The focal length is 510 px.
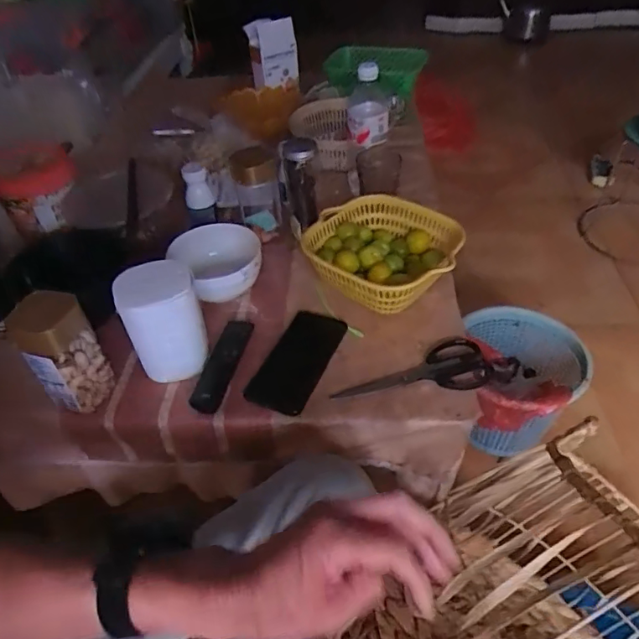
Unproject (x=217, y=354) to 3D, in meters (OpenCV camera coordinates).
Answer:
(-0.132, 0.045, 0.664)

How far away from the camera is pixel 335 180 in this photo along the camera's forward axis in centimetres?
98.3

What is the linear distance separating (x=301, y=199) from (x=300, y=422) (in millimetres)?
436

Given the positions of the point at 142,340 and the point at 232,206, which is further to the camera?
the point at 232,206

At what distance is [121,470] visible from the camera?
2.256 feet

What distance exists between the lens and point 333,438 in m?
0.617

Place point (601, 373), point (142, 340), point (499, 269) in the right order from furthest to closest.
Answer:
1. point (499, 269)
2. point (601, 373)
3. point (142, 340)

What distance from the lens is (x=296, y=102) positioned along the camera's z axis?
1.220 meters

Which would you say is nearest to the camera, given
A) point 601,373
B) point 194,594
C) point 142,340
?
point 194,594

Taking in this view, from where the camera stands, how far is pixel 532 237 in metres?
1.526

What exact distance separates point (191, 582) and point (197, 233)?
0.535m

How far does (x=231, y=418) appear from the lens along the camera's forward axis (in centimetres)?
60.6

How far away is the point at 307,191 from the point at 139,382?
42.3 centimetres

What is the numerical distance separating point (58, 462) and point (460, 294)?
114.1 cm

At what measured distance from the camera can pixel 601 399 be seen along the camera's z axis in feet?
3.456

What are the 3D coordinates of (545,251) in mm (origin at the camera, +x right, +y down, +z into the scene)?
(653, -195, 1483)

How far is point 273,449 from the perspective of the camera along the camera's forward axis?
2.063 feet

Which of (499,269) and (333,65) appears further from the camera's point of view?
(499,269)

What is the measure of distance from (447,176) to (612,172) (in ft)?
1.643

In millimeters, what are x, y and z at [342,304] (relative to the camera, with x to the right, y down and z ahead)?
(34, -21, 749)

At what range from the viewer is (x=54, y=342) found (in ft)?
1.751

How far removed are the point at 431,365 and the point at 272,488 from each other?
25.4 cm
